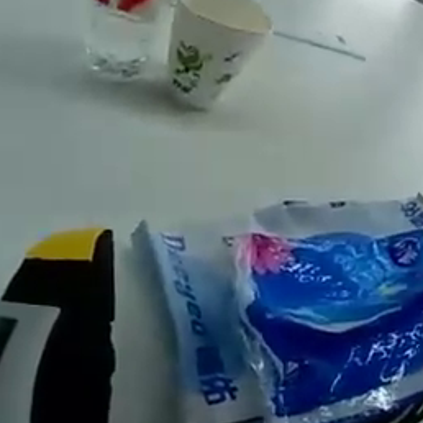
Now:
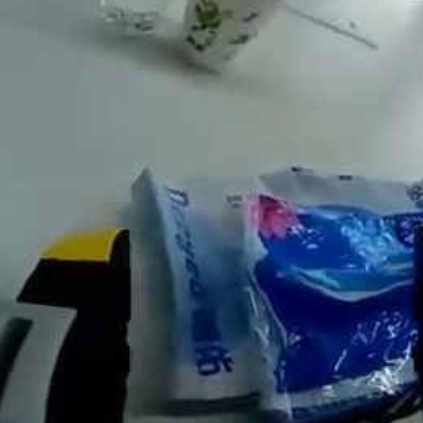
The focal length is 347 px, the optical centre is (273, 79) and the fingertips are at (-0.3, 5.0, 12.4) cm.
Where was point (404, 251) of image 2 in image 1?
[398, 272]
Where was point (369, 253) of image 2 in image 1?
[363, 278]
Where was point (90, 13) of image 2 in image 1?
[77, 62]
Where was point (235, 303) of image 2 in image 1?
[234, 339]
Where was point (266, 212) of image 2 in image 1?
[259, 250]
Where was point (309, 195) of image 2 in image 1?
[301, 227]
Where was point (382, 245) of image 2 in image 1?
[376, 268]
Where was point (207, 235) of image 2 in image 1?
[205, 277]
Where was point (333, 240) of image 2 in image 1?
[326, 270]
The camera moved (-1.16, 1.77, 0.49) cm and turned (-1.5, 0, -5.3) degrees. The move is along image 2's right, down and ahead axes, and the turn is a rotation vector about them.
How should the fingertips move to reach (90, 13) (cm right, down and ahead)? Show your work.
In image 1: (77, 62)
Lens distortion: too large to triangulate
Depth ≈ 24.2 cm
Right of the camera ≈ -14.3 cm
Down from the camera ≈ -5.2 cm
From the fingertips = (right, down, depth) - fingertips = (-14.3, -5.2, 24.2) - (-0.3, 5.0, 12.4) = (-14.0, -10.2, 11.8) cm
Would closing now pinch that exact spot? no
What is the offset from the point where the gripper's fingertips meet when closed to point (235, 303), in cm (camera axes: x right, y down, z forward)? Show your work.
In image 1: (234, 339)
Lens distortion: too large to triangulate
Depth ≈ 11.0 cm
Right of the camera ≈ -1.4 cm
Down from the camera ≈ 8.4 cm
From the fingertips = (right, down, depth) - fingertips = (-1.4, 8.4, 11.0) - (-0.3, 5.0, 12.4) = (-1.1, 3.4, -1.4) cm
Would closing now pinch that exact spot? no
